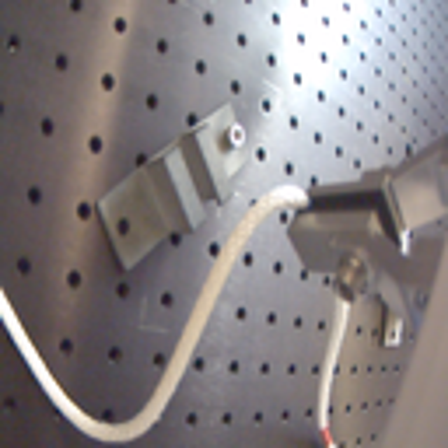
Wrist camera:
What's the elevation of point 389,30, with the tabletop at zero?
Approximately 0.000 metres
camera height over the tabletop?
Approximately 0.171 metres
